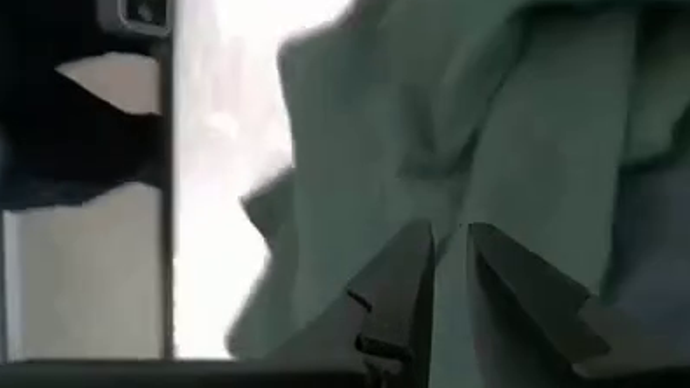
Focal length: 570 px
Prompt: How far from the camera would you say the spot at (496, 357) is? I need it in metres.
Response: 0.088 m

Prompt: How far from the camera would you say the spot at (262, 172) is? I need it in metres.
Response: 0.421 m

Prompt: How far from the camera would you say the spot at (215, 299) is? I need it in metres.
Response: 0.452 m

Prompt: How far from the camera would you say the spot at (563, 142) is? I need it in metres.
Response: 0.215 m

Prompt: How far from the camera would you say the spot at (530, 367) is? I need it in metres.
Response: 0.074 m

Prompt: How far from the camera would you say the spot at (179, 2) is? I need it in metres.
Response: 0.447 m

